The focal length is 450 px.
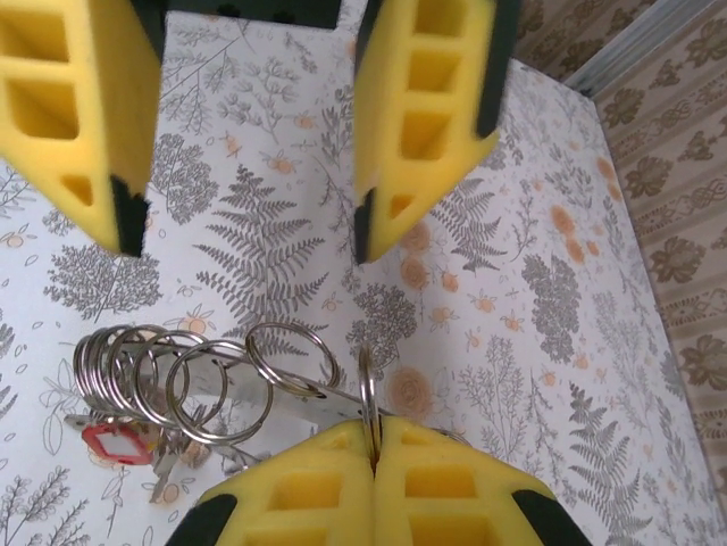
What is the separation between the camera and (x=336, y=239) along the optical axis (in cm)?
36.9

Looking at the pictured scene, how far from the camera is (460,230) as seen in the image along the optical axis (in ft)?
1.465

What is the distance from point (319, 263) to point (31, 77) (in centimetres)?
27.9

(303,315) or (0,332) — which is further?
(303,315)

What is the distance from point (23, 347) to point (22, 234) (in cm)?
6.9

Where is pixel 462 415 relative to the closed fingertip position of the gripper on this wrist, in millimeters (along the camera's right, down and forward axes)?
(77, 81, 268)

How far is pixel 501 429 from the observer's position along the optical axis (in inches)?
14.77

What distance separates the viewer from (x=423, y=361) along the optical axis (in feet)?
1.193

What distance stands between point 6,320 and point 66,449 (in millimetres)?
79

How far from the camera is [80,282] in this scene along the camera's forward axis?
0.266 m

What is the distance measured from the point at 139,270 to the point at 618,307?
1.683ft

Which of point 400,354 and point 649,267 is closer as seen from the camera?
point 400,354

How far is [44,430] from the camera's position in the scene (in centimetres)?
23.1

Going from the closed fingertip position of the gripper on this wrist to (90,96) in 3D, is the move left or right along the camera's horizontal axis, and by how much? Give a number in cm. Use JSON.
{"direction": "left", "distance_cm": 5.0}

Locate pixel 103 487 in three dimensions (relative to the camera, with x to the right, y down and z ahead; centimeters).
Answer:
(-14.0, 11.5, 23.4)

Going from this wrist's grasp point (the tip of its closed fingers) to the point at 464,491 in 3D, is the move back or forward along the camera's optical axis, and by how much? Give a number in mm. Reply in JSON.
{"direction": "back", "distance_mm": 23}

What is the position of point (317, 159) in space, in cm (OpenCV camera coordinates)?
(-4.4, -10.0, 39.3)

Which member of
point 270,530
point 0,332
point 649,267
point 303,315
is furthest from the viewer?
point 649,267

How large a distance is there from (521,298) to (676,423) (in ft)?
0.798

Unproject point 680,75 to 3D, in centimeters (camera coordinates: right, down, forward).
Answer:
(46.3, -29.0, 64.6)

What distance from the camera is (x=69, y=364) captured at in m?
0.248

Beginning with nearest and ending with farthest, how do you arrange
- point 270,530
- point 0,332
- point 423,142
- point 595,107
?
point 270,530 → point 423,142 → point 0,332 → point 595,107

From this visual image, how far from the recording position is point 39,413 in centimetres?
23.3

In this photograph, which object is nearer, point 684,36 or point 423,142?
point 423,142

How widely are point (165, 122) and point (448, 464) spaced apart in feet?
1.132

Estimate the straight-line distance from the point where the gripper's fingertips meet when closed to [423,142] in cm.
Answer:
6.7

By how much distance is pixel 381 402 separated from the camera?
33.0 centimetres
